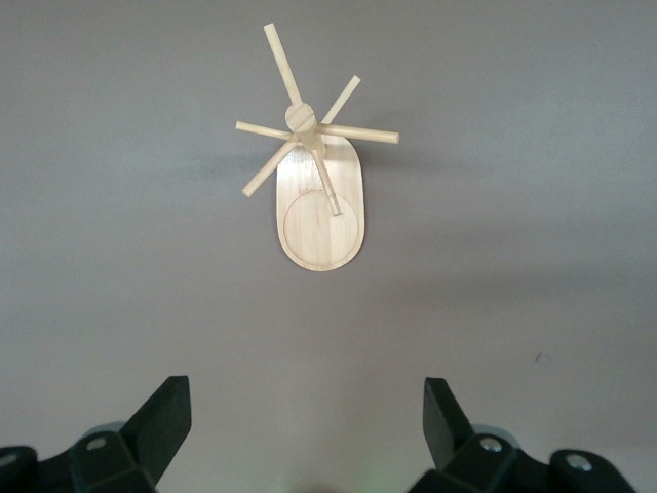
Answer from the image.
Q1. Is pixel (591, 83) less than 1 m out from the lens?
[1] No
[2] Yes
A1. [2] Yes

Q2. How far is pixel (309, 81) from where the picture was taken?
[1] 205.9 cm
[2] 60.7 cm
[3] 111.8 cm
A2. [2] 60.7 cm

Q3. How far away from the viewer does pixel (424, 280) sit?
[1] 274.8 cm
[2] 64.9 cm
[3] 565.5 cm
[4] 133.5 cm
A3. [2] 64.9 cm

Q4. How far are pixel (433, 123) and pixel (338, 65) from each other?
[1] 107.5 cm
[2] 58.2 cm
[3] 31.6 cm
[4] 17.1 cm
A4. [4] 17.1 cm

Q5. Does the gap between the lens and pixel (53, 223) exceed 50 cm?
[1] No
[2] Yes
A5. [2] Yes

